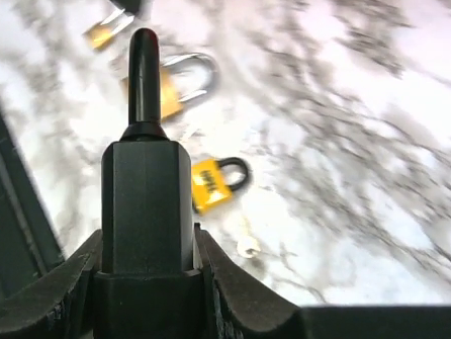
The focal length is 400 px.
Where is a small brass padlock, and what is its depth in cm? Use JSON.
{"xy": [102, 32], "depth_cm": 47.1}
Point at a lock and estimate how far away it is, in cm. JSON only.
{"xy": [210, 190], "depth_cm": 36.8}
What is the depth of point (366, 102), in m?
0.379
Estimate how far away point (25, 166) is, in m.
0.463
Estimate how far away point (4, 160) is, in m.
0.473
